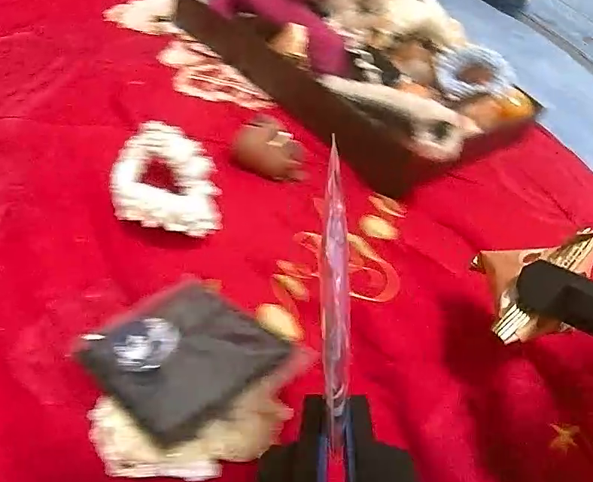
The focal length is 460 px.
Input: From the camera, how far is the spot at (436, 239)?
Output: I'd say 26.5 cm.
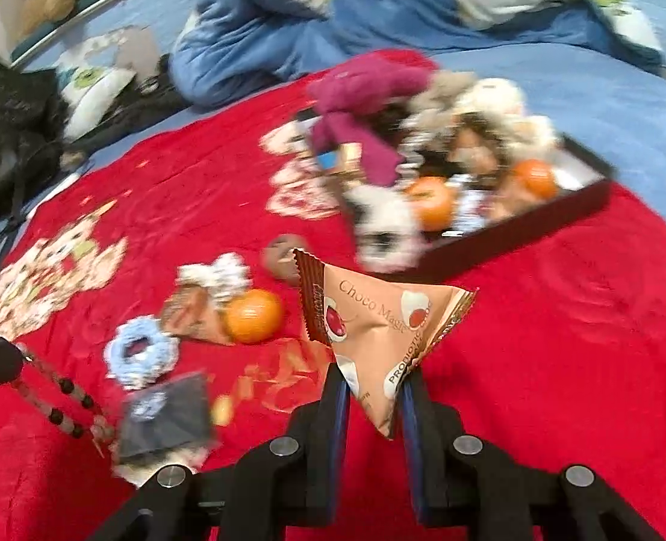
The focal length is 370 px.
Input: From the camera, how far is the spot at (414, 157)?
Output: I'd say 24.7 cm.
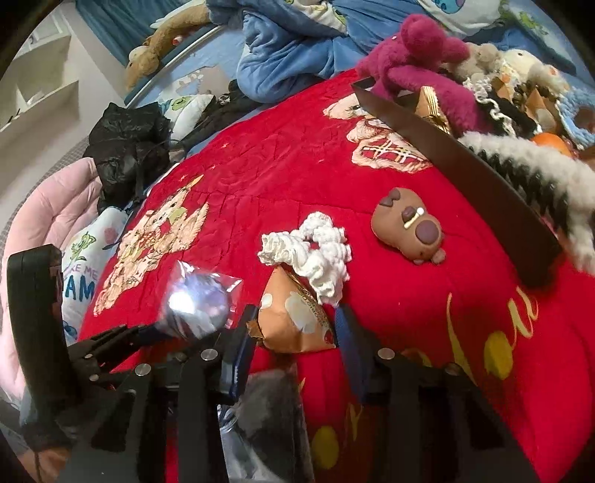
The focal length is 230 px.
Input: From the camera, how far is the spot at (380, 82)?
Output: I'd say 19.4 cm.
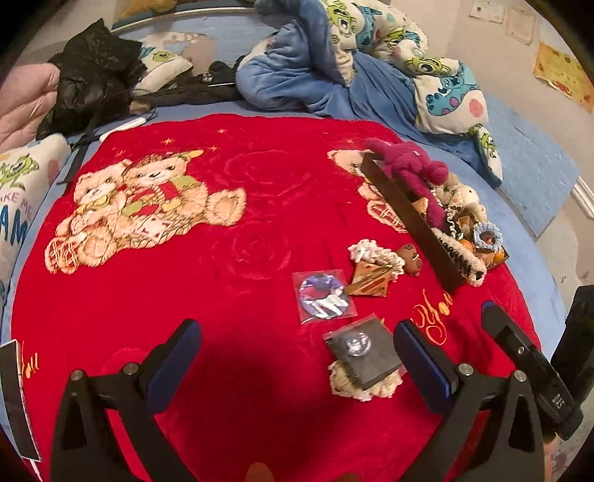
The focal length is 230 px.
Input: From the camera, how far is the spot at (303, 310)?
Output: I'd say 22.8 cm.
